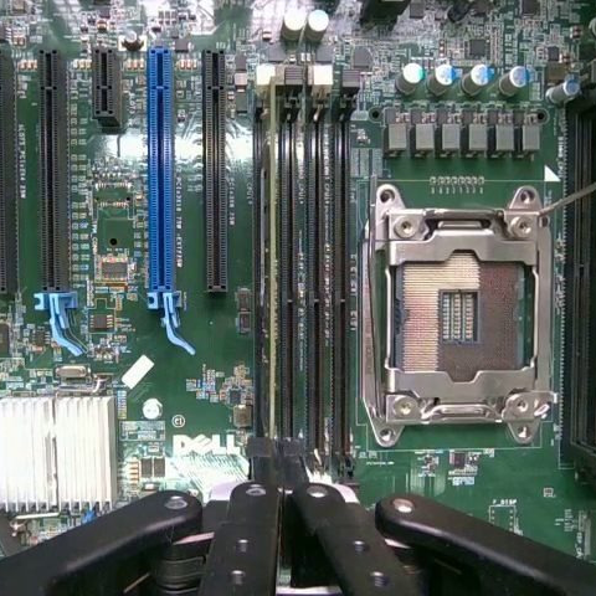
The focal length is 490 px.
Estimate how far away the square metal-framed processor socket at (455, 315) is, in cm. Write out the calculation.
Physical span ≈ 8.3 cm
Endpoints: (454, 210), (458, 422)
Span in pixels = √((458 − 454)² + (422 − 210)²) = 212 px
Depth = focal length × physical span / span in pixels = 490 × 8.3 / 212 = 19.2 cm
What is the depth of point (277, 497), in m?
0.108
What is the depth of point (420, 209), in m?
0.192
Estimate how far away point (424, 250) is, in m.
0.187
